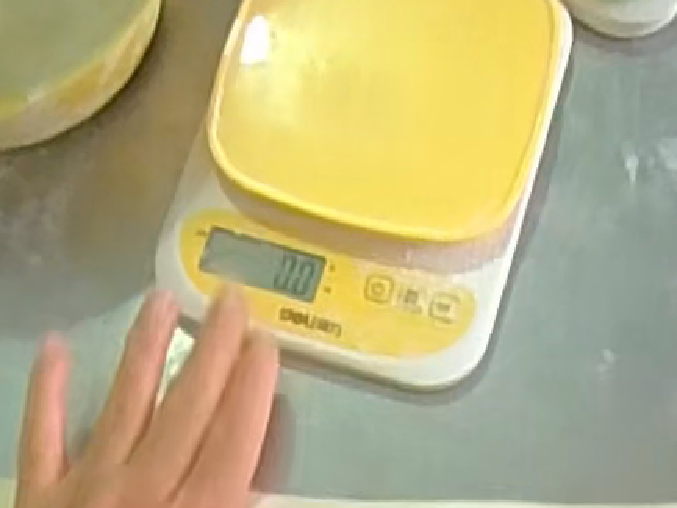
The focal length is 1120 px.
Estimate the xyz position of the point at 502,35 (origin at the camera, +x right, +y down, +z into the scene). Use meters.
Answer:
(0.073, -0.097, 0.497)

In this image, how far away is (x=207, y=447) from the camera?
428mm

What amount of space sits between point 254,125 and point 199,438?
143 mm

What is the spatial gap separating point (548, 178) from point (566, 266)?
0.04 meters

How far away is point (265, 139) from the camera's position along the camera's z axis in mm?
493

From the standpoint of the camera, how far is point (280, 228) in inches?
19.30

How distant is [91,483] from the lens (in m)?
0.42

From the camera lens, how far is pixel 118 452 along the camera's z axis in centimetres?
42.5

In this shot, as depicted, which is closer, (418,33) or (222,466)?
(222,466)

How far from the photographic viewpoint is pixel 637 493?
46.3 cm

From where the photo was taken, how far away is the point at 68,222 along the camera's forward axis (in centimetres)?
51.1

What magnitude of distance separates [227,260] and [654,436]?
198 millimetres

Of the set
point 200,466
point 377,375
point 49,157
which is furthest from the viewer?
point 49,157

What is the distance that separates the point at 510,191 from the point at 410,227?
0.05 metres

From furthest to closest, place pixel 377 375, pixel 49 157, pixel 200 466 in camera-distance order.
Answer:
pixel 49 157
pixel 377 375
pixel 200 466

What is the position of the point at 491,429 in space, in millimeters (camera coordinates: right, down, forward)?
(65, 74, 469)

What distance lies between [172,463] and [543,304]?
0.18 m

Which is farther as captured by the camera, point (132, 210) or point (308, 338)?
point (132, 210)

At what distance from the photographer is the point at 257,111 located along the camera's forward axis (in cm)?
49.6

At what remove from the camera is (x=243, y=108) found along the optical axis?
49.6 centimetres

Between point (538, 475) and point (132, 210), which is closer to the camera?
point (538, 475)

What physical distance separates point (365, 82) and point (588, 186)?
11.3 centimetres

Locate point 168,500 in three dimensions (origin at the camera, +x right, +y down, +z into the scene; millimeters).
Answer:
(-63, 91, 415)
